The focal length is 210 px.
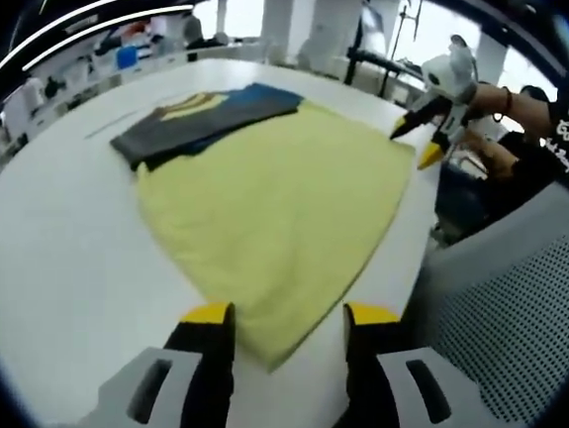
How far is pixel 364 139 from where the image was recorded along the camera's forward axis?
0.309m

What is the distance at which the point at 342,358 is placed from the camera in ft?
0.354

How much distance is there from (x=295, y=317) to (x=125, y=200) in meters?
0.199

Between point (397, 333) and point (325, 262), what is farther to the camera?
point (325, 262)

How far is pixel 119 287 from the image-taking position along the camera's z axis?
0.384 ft

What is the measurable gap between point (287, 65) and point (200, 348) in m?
3.829

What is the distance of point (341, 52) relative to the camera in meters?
3.446

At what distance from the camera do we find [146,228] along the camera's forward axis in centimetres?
15.7

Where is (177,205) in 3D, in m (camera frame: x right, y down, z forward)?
(-0.099, -0.008, 0.177)

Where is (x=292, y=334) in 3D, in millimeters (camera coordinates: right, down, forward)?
(5, 76, 118)

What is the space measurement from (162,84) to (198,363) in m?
0.740

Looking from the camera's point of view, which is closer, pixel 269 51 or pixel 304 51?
pixel 269 51

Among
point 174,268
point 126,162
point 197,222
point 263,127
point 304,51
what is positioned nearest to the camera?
point 174,268

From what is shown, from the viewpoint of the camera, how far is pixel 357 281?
5.79 inches

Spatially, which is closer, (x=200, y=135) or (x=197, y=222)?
(x=197, y=222)

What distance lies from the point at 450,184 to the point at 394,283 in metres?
0.846

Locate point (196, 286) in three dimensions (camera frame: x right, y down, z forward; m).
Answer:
(-0.061, 0.050, 0.131)

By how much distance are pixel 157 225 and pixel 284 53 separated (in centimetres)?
423.5

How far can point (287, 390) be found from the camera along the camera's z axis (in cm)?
9.2

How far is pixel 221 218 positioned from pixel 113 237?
0.356 feet

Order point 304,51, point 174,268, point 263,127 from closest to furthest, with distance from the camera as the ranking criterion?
1. point 174,268
2. point 263,127
3. point 304,51

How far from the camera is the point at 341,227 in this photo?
181 millimetres

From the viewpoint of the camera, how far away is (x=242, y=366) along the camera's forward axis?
0.100 m
